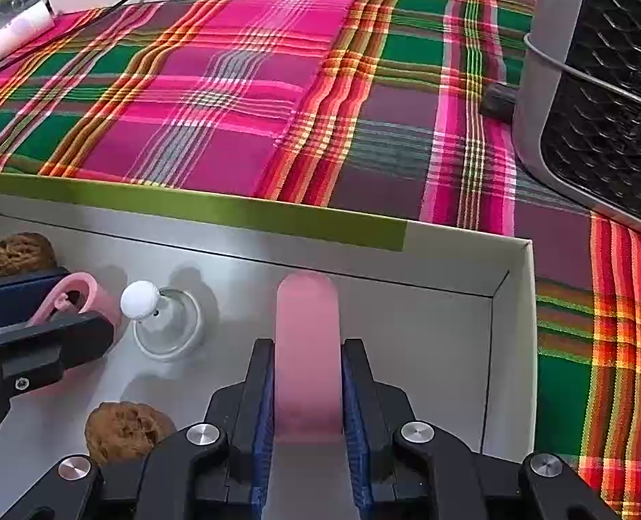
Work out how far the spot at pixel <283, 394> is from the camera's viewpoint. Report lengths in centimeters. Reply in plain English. The depth of the spot at pixel <283, 394> is 10 centimeters.
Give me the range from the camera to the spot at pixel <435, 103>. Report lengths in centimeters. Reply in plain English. The camera is separated from the spot at pixel <435, 103> by 20 centimeters.
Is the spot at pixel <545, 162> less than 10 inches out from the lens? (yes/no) yes
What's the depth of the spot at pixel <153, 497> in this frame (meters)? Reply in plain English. The z-distance from the camera to the spot at pixel <153, 497> is 0.06 meters.
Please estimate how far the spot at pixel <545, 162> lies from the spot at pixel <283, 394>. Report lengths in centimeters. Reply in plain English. The spot at pixel <545, 162> and the spot at pixel <283, 394> sit about 13 centimeters from each other.
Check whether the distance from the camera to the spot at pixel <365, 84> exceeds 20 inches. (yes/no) no
